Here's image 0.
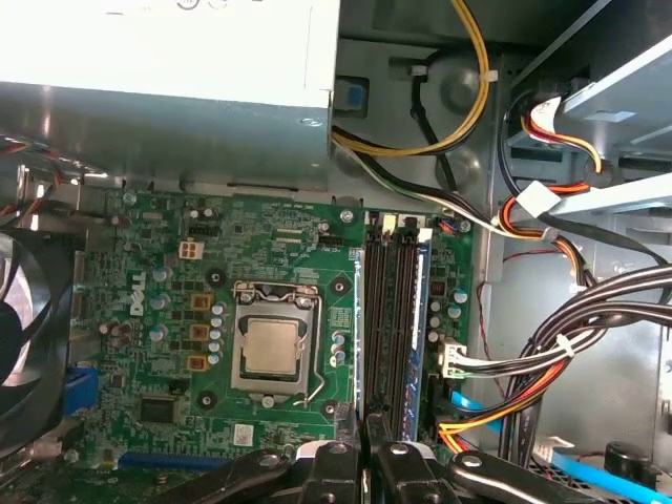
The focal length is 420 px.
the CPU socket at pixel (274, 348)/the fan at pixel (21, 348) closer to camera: The fan
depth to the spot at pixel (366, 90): 0.27 meters
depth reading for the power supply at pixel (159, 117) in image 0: 0.13 meters
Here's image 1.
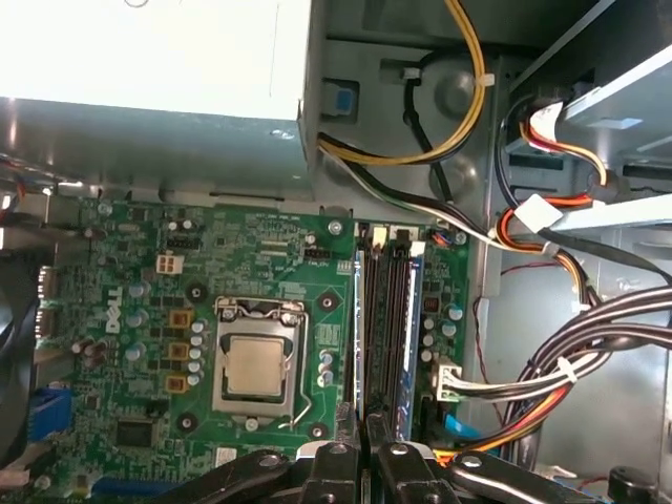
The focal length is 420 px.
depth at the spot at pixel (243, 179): 0.19 meters
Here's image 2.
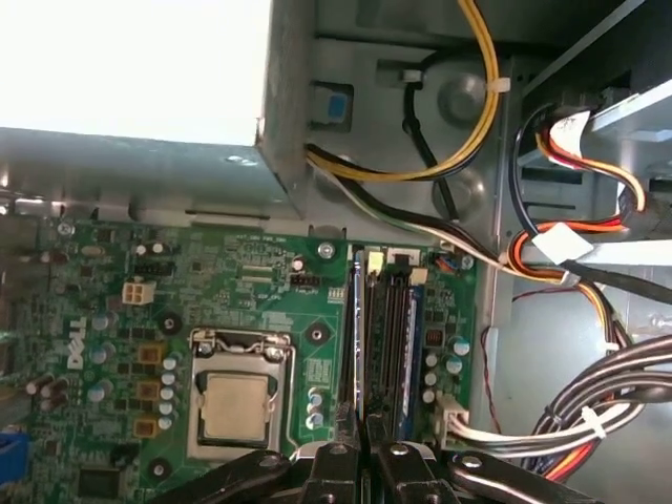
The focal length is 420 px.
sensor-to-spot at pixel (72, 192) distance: 0.18 meters
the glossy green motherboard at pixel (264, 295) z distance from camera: 0.21 meters
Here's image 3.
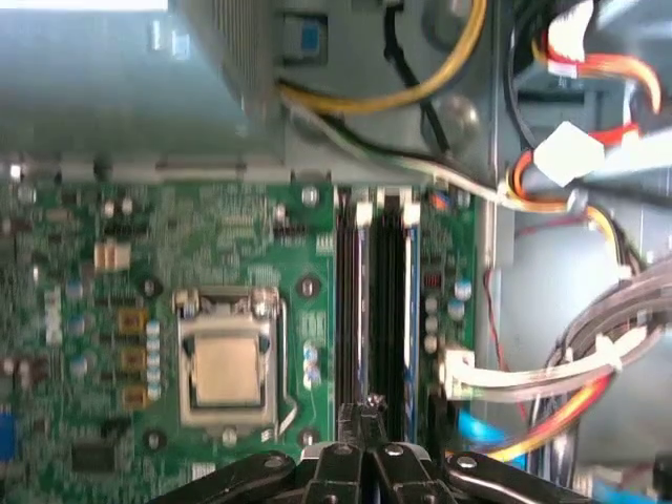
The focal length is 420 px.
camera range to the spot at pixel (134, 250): 0.20 meters
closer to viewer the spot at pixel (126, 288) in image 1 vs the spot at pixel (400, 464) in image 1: The spot at pixel (400, 464) in image 1
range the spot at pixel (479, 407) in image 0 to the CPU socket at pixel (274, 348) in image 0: 0.12 meters
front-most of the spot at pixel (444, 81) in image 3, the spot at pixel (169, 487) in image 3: The spot at pixel (444, 81) in image 3
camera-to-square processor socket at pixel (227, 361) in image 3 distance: 0.20 meters
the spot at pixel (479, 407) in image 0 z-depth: 0.22 meters
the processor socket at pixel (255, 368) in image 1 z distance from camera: 0.23 meters
